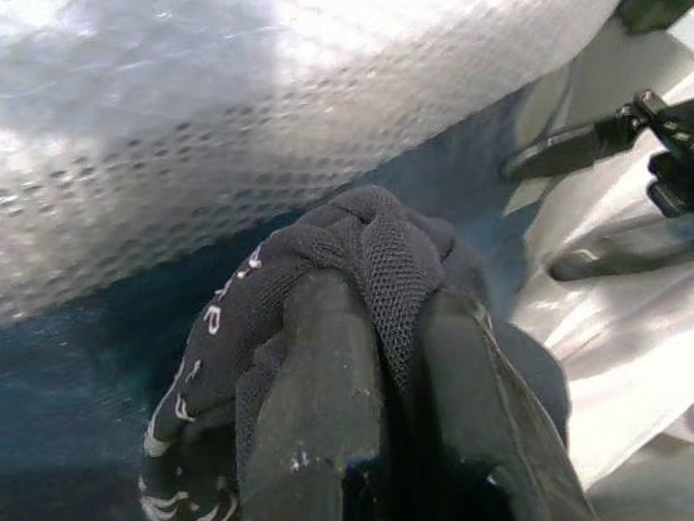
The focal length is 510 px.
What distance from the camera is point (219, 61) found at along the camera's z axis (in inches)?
5.47

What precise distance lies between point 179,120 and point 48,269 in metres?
0.07

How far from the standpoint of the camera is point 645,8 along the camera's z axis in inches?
16.32

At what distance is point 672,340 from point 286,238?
15.14 inches

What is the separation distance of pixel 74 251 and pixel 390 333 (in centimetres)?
13.0

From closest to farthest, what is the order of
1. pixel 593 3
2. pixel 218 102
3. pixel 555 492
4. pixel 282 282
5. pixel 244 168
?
pixel 555 492 → pixel 282 282 → pixel 218 102 → pixel 244 168 → pixel 593 3

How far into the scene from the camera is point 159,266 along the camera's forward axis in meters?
0.19

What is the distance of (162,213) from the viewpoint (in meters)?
0.17

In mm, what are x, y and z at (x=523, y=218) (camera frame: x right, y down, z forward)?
(137, -33, 399)

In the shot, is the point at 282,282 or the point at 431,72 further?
the point at 431,72

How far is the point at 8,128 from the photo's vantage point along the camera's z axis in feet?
0.39

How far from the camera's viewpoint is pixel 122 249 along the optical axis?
175mm

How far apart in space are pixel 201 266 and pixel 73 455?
111 millimetres

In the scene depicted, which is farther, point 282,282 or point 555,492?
point 282,282

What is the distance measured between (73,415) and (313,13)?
0.626ft

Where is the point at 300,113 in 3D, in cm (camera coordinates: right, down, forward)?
(-1.6, -5.1, 17.6)

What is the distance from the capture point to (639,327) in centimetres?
40.4

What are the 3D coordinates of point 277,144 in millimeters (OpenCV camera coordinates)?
(-25, -42, 182)

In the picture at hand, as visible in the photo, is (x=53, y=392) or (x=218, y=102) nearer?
(x=218, y=102)

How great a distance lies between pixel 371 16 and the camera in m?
0.16

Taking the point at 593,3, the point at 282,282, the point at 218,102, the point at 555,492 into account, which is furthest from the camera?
the point at 593,3

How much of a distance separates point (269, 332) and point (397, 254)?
31 millimetres

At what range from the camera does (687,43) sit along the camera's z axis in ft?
0.72
